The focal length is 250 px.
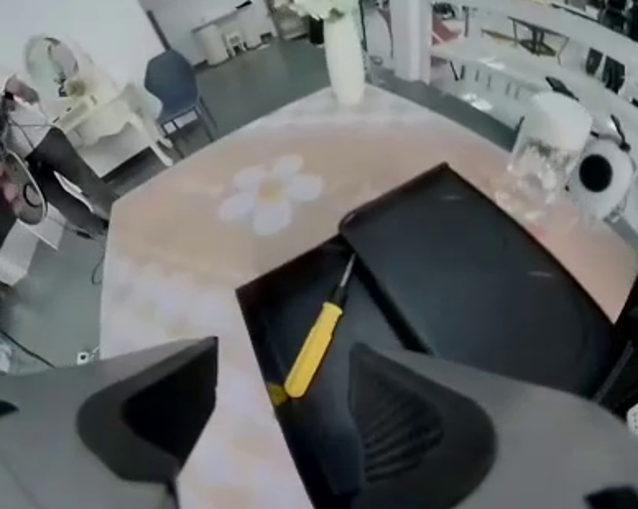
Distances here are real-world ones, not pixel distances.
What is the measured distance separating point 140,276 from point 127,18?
2.375 metres

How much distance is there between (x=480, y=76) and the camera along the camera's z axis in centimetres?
194.6

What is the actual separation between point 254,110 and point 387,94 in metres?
2.145

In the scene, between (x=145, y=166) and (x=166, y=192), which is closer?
(x=166, y=192)

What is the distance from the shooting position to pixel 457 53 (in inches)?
57.25

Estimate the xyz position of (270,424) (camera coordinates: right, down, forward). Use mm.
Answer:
(-46, 181, 239)

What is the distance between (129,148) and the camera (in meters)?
1.901

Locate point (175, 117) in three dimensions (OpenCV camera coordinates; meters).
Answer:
(-1.109, -1.058, 1.553)

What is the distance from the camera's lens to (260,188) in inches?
16.49

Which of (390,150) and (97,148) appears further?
(97,148)

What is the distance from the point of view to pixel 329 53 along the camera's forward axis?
1.283 feet

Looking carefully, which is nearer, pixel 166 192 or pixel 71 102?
pixel 166 192

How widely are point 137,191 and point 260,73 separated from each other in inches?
127.13

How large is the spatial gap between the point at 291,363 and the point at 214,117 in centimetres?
277.9

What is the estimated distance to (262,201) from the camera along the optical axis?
0.402 metres

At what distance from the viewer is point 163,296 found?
0.338 metres

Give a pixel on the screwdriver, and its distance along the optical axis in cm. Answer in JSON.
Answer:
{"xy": [316, 342], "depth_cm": 25.3}

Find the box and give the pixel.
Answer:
[480,276]

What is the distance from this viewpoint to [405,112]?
45.6cm
